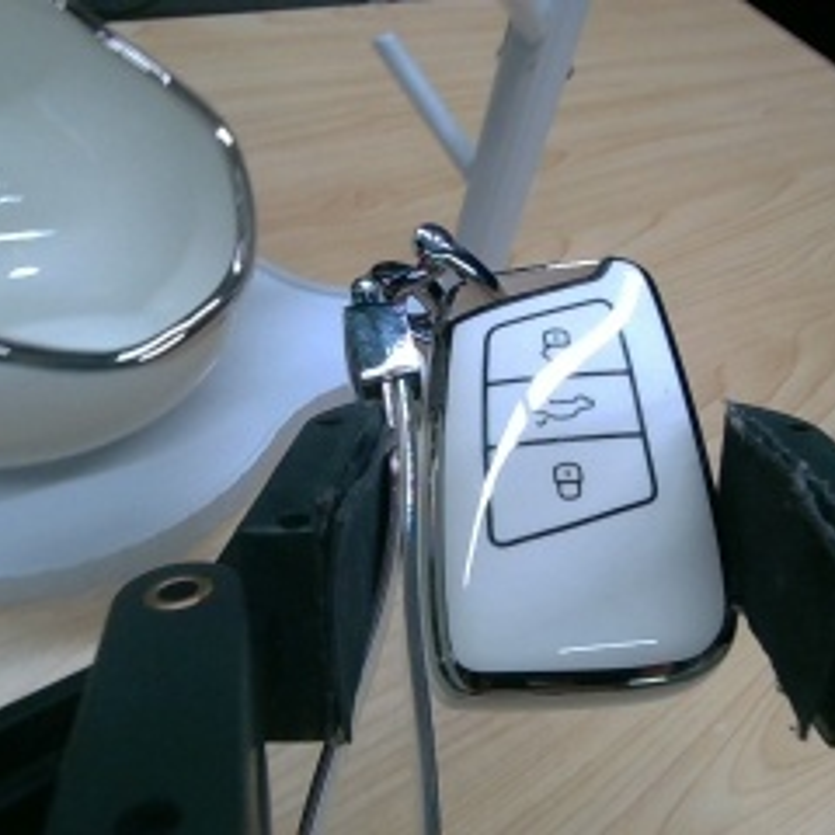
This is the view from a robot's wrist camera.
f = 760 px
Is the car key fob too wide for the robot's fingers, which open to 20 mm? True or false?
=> true
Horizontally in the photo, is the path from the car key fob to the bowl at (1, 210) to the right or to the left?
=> left
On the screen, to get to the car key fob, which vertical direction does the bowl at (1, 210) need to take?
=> down
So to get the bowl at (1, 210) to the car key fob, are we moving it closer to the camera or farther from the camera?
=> closer
